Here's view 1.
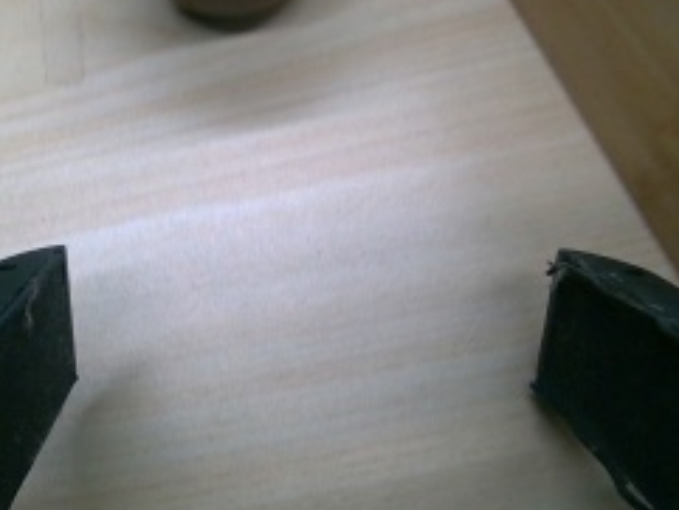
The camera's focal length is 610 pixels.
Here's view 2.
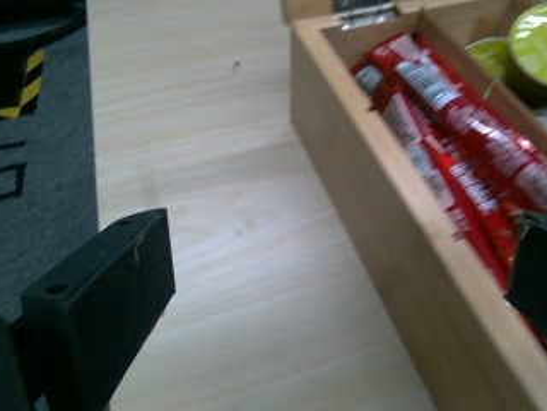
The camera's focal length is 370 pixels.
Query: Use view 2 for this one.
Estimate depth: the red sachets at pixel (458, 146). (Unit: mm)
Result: 153 mm.
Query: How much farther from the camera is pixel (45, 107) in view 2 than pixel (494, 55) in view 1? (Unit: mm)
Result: 1066 mm.
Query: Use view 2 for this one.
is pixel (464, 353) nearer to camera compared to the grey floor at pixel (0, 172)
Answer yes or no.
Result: Yes.
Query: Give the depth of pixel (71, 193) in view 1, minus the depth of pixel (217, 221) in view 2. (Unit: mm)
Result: -102 mm.
